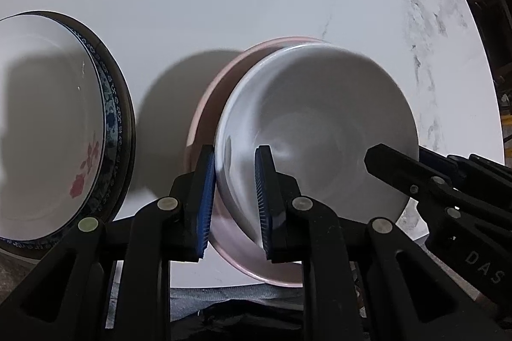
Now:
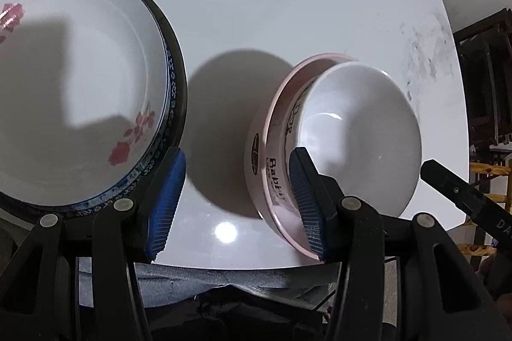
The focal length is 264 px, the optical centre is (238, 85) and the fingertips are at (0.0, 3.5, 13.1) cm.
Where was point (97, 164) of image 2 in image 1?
[62, 197]
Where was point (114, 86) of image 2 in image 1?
[68, 121]
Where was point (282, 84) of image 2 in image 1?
[212, 85]
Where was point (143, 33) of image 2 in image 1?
[78, 64]
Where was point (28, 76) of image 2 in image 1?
out of view
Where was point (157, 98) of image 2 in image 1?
[98, 128]
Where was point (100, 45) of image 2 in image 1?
[52, 82]
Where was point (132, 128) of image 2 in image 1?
[85, 160]
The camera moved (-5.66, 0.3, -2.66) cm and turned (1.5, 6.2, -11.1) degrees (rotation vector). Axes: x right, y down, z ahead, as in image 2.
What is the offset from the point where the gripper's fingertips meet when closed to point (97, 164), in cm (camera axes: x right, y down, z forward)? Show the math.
Same point in image 1: (62, 197)
Lens distortion: too large to triangulate
Depth by eye ≈ 15.3 cm
Right of the camera ≈ -9.4 cm
Down from the camera ≈ 5.3 cm
Offset = (right, down, depth) - fingertips = (-9.4, 5.3, 15.3) - (0.0, 3.5, 13.1) = (-9.4, 1.8, 2.2) cm
Between the fingers? no
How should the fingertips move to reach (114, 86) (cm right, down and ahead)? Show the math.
Same point in image 1: (68, 121)
Lens distortion: too large to triangulate
Depth by eye ≈ 18.0 cm
Right of the camera ≈ -9.2 cm
Down from the camera ≈ 0.1 cm
Offset = (right, down, depth) - fingertips = (-9.2, 0.1, 18.0) - (0.0, 3.5, 13.1) = (-9.2, -3.4, 4.9) cm
Between the fingers? no
